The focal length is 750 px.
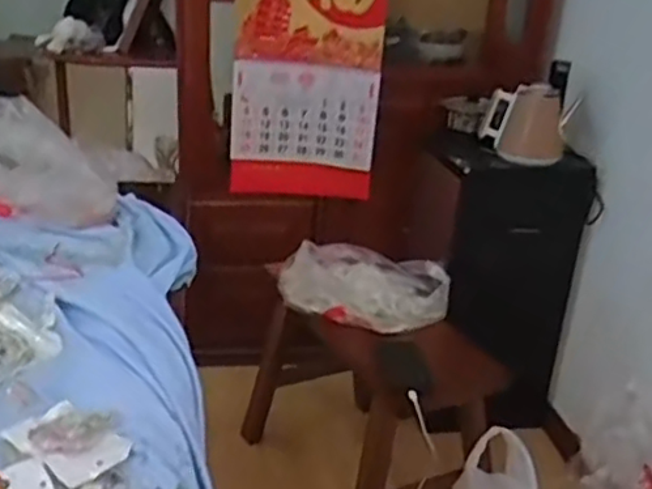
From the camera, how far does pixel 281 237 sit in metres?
2.038

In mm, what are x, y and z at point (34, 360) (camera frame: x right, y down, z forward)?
(-329, 131, 841)

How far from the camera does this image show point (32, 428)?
0.721 m

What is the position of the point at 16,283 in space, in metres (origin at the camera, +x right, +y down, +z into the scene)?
(-0.413, 0.051, 0.991)

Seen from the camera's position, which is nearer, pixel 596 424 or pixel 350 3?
pixel 596 424

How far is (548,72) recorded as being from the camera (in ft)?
6.060

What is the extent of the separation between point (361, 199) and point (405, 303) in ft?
1.575

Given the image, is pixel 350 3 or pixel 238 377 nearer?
pixel 350 3

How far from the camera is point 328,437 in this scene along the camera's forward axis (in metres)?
1.921

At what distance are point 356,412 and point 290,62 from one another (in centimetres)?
89.8

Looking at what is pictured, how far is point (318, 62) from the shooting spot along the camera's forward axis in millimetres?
1827

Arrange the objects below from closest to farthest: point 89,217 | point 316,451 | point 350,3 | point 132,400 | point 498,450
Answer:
point 132,400
point 89,217
point 498,450
point 350,3
point 316,451

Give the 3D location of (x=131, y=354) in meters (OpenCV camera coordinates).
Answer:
(-0.218, 0.124, 0.836)

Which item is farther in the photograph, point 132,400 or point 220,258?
point 220,258

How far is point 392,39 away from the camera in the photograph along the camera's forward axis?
77.50 inches

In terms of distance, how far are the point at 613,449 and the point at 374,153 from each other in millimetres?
857

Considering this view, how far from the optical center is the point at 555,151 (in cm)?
174.1

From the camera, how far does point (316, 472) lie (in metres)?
1.908

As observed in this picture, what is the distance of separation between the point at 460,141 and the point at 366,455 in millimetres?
777

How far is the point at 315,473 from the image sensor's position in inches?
75.04

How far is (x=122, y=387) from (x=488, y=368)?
2.851 ft

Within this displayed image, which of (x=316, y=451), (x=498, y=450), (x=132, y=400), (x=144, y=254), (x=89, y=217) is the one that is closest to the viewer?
(x=132, y=400)

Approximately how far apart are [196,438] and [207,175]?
1.306m
